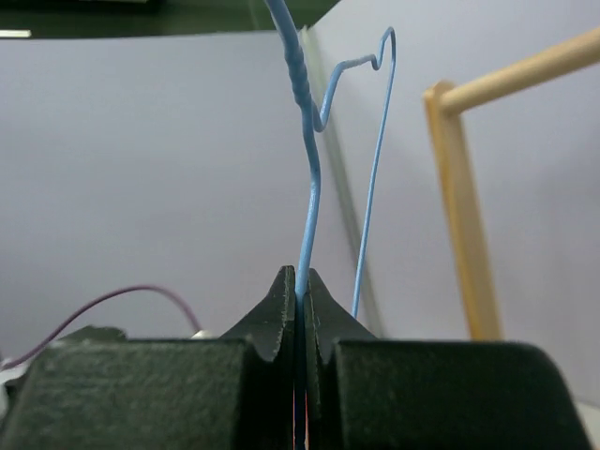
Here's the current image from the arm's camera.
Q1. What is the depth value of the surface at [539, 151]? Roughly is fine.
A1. 61cm

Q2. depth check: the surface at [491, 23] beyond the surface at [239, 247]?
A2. no

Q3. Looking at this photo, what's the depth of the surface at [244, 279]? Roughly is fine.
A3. 92cm

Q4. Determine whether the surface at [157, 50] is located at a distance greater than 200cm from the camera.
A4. no

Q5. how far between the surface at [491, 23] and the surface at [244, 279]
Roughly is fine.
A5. 73cm

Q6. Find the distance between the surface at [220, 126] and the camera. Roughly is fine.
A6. 90cm

